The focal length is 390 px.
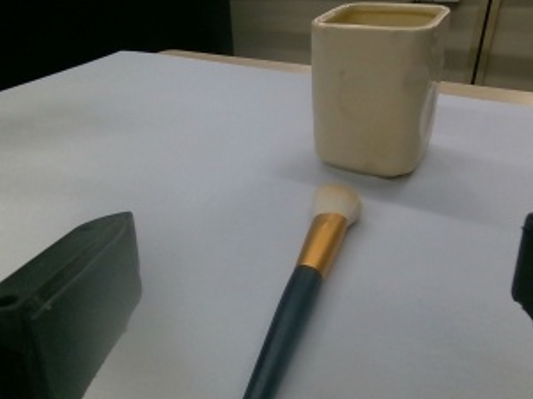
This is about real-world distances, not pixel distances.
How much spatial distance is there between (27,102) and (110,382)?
0.448 m

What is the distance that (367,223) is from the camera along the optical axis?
0.248 m

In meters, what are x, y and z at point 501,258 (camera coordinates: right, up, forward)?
(0.135, -0.034, 0.211)

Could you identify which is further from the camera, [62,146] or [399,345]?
[62,146]

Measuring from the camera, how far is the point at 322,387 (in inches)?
6.46

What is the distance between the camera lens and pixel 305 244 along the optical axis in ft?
0.720

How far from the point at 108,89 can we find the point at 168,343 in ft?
1.399

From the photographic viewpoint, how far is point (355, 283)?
0.208 meters

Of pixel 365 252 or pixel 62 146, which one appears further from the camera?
pixel 62 146

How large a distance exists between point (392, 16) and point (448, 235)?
0.568ft

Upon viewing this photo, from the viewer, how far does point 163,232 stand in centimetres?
26.2

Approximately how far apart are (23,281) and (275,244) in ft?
0.601

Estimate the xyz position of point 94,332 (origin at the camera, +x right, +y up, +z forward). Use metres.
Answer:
(-0.031, -0.025, 0.072)

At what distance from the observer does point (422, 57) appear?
0.228m

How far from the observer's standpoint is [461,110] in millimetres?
375

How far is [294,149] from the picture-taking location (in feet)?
1.113

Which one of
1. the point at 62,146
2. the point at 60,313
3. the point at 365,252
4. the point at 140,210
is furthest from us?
the point at 62,146
